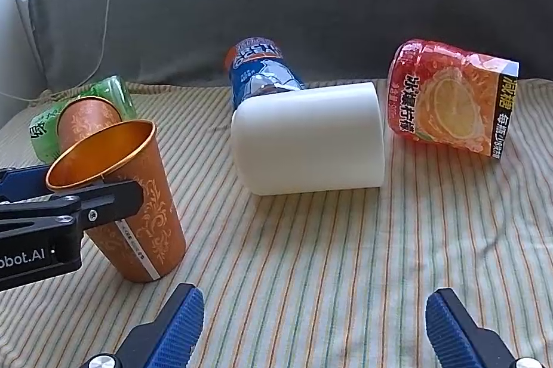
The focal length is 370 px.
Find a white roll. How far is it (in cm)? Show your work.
Position in the image: (310, 138)
Opposite edges: (231, 145), (383, 134)
Apparent size = √((383 - 231)² + (145 - 134)²) = 152 px
Real size ≈ 9.7 cm
Distance = focal length × real size / apparent size = 370 × 9.7 / 152 = 23.6 cm
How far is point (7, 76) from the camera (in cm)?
47.4
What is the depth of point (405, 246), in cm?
22.1
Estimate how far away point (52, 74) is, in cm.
51.6
